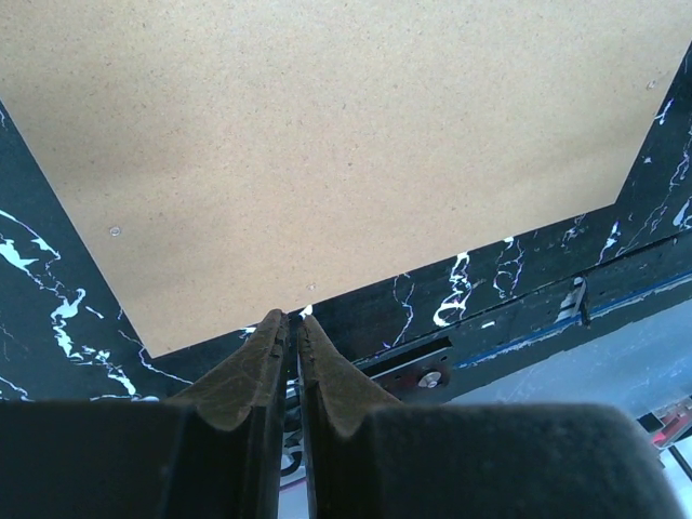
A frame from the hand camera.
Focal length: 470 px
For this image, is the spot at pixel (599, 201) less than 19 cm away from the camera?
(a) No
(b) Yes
a
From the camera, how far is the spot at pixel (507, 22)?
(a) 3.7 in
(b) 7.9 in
b
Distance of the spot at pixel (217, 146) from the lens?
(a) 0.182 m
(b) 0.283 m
a
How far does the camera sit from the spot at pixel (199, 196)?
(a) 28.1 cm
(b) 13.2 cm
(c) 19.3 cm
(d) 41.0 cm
c
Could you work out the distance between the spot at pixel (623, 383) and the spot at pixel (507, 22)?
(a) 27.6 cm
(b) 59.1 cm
b
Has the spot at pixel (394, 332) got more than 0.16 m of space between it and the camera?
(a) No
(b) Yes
b
